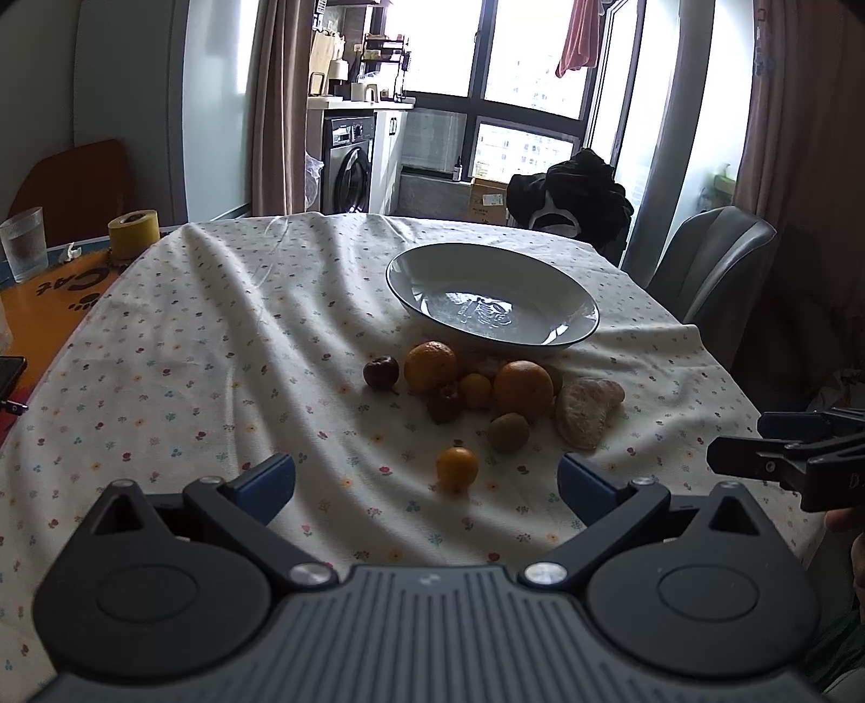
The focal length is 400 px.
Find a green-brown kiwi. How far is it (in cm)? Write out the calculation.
Pixel: (508, 432)
Edge pixels: (492, 448), (523, 417)
Apparent size = √((523 − 492)² + (448 − 417)²) = 44 px
True size ≈ 2.9 cm
Depth = focal length × true size ÷ apparent size = 400 × 2.9 ÷ 44 = 26.4 cm
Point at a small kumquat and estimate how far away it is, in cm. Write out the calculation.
Pixel: (457, 468)
Edge pixels: (457, 447), (457, 492)
Apparent size = 492 − 447 = 45 px
True size ≈ 2.6 cm
Depth = focal length × true size ÷ apparent size = 400 × 2.6 ÷ 45 = 23.1 cm
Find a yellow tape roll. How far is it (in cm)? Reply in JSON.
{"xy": [133, 232], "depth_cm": 42.4}
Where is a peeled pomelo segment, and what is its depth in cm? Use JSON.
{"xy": [586, 414], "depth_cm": 27.6}
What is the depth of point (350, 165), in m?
1.812
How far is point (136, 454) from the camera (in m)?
0.207
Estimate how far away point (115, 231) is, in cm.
41.3
